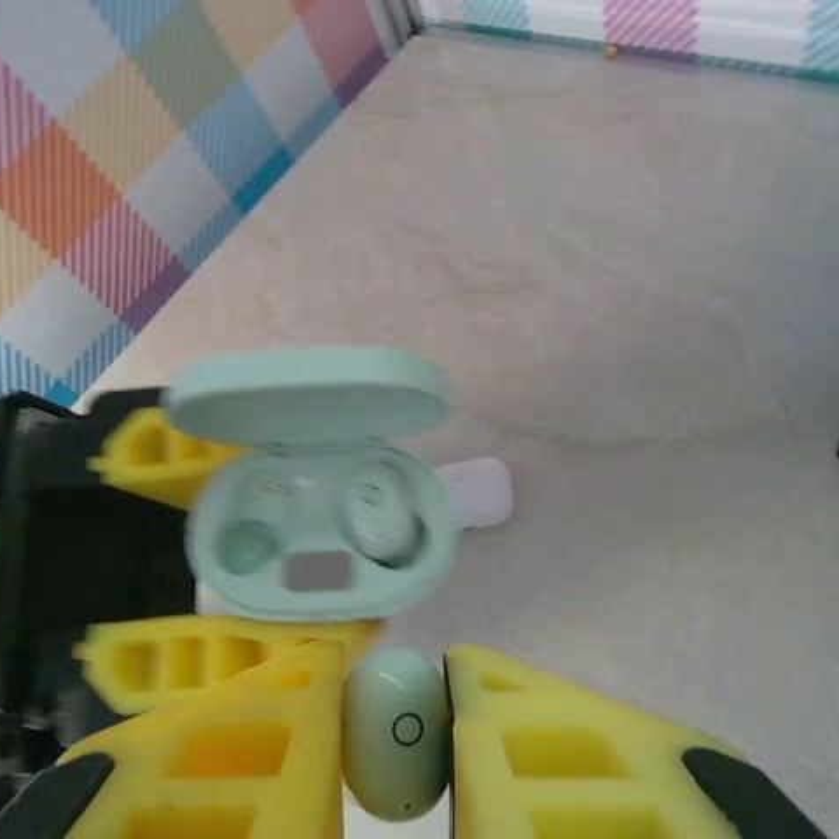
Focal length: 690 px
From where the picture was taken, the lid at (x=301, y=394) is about 0.130m away.
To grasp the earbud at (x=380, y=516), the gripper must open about 0.015m.
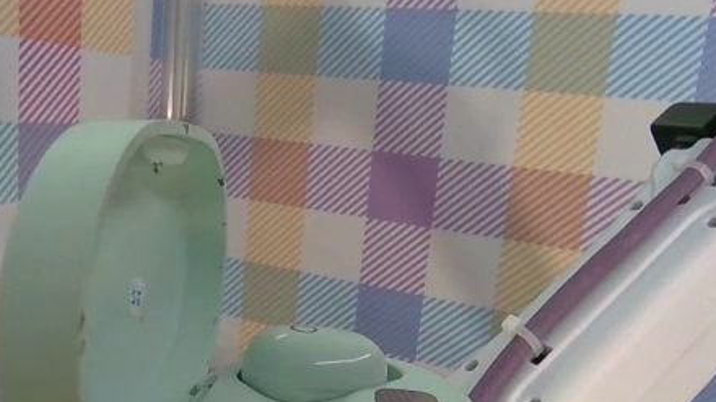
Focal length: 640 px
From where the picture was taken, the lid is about 0.072m away.
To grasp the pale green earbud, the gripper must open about 0.010m.
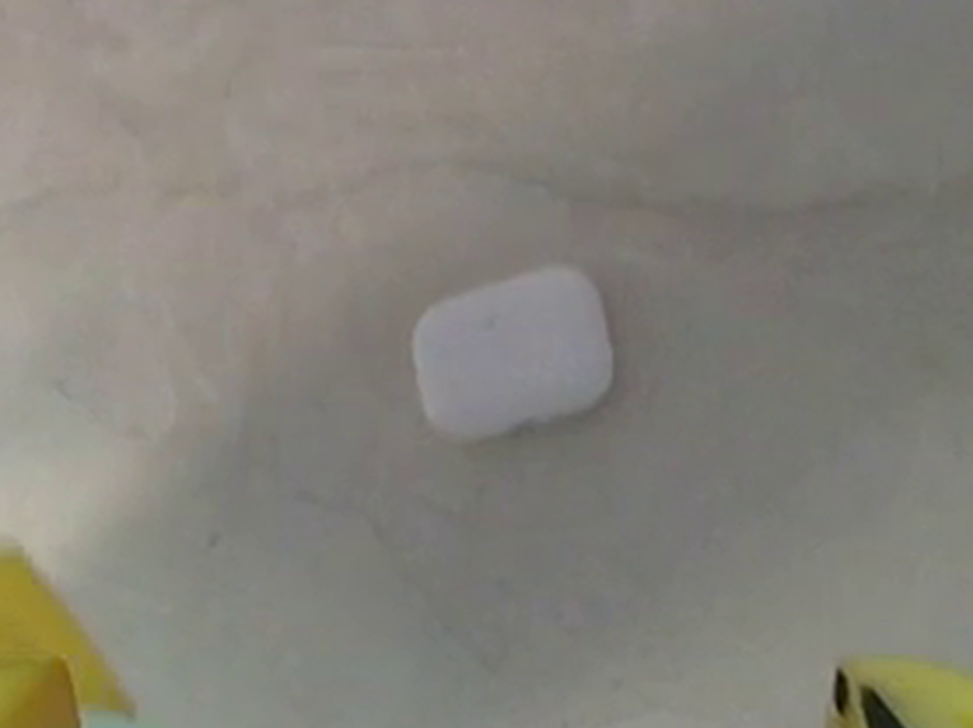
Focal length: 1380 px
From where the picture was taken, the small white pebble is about 0.400m away.
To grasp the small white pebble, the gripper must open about 0.058m.
